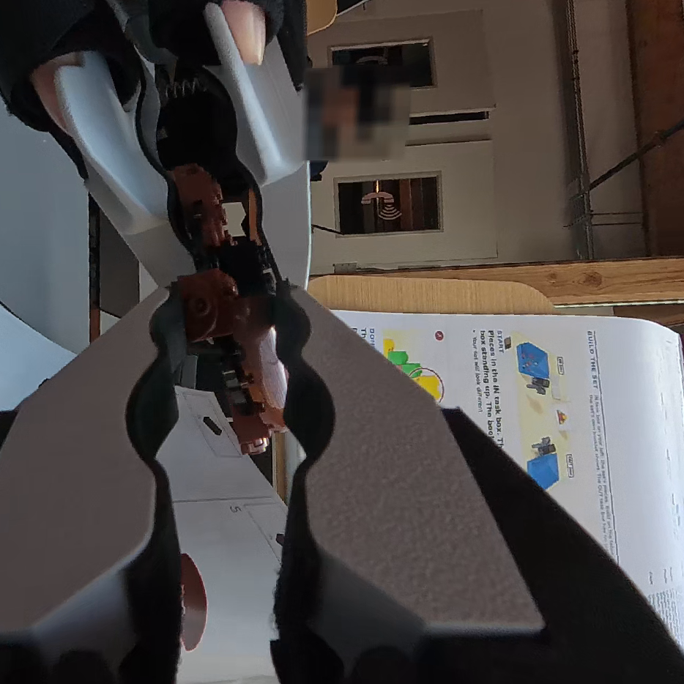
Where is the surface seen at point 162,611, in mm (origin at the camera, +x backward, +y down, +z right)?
(-74, 35, -24)

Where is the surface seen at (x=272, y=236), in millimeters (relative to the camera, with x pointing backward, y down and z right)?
(-166, -30, -22)

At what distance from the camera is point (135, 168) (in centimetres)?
15.5

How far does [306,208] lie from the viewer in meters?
0.167

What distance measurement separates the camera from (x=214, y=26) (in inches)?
5.23

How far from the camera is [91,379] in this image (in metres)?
0.094

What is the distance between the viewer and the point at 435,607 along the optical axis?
0.224ft

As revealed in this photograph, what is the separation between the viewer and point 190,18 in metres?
0.136

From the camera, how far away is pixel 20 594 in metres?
0.061

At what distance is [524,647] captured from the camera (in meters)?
0.066

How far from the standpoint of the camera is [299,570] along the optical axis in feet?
0.253

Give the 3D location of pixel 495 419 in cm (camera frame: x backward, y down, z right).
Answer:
(-44.9, 5.6, 10.1)
